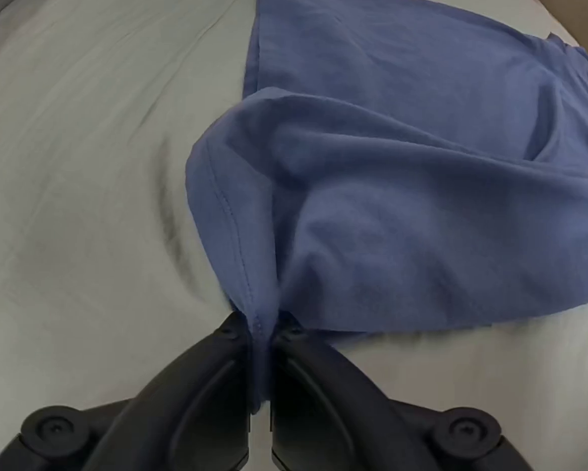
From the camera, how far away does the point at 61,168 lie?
0.453 feet

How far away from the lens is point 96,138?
148 mm

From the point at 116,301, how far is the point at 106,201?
57 millimetres

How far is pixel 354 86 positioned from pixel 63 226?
0.692 ft

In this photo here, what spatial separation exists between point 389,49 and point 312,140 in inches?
5.89

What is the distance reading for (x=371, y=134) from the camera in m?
0.16

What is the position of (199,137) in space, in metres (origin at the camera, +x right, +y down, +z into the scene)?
(-0.055, -0.057, 0.155)

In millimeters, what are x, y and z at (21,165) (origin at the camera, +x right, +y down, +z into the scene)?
(-190, -42, 135)

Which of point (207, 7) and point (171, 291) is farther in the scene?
point (207, 7)

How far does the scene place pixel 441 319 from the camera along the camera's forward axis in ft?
0.44

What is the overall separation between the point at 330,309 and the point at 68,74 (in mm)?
271

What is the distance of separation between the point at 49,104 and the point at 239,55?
0.16m

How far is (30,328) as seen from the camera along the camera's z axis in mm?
105

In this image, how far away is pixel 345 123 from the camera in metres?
0.15

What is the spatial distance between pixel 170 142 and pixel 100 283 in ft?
0.30

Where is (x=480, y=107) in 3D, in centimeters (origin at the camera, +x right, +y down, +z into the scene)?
(16.2, -10.0, 19.5)

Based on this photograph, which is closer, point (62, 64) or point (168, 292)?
point (168, 292)

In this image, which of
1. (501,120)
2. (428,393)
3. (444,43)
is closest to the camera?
(428,393)

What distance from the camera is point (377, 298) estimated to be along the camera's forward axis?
129mm

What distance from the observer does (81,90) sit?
162 millimetres

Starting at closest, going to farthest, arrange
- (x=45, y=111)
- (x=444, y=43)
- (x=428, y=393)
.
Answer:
(x=428, y=393), (x=45, y=111), (x=444, y=43)

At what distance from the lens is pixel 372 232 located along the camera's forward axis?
0.14 metres

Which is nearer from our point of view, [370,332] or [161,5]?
[370,332]
